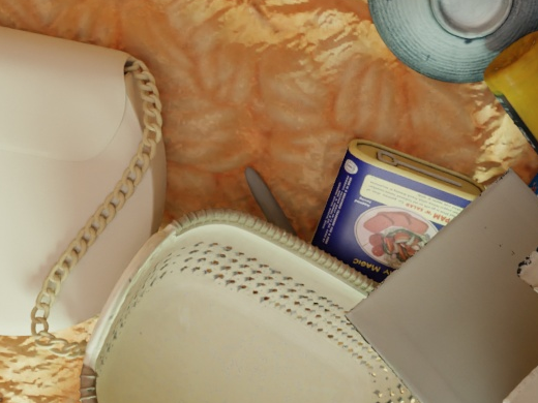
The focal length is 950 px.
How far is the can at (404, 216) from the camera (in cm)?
69.7
